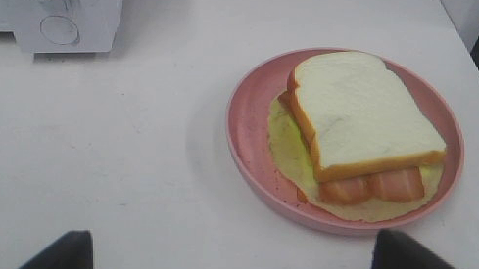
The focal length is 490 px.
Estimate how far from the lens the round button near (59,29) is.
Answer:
That's 48.3 cm.
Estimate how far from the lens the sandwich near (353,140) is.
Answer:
That's 39.7 cm.
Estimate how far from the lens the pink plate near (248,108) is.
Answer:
That's 46.8 cm.
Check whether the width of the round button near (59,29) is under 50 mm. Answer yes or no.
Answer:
Yes.
